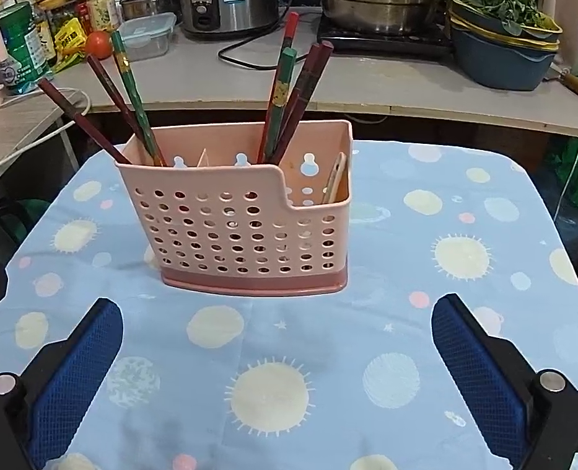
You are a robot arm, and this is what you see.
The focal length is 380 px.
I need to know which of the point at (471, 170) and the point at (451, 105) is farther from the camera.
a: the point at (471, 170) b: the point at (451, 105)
b

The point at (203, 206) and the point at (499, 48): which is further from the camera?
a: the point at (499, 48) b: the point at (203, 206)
a

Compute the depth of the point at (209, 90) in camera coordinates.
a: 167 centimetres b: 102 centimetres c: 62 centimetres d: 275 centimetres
c

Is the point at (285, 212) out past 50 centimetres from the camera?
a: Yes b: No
b

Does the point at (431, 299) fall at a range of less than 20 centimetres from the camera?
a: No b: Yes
a

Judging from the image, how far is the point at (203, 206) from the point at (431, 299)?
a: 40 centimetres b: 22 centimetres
b

